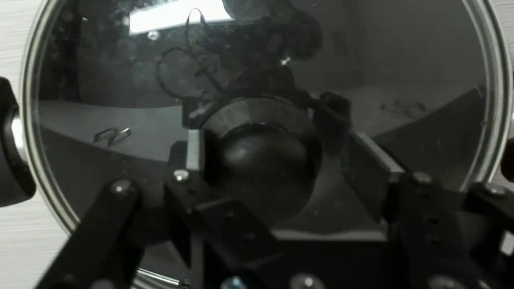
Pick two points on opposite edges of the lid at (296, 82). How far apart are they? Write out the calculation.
True size ≈ 22.0 cm
Opposite edges: (24, 82), (507, 82)
Size in pixels = 507 − 24 = 483 px
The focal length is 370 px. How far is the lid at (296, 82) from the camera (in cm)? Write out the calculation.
Depth = focal length × true size ÷ size in pixels = 370 × 22.0 ÷ 483 = 16.9 cm
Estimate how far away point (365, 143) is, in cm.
14.8
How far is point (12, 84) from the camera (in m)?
0.310
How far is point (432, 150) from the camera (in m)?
0.169
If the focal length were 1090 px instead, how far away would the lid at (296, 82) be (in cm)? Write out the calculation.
Depth = focal length × true size ÷ size in pixels = 1090 × 22.0 ÷ 483 = 49.6 cm
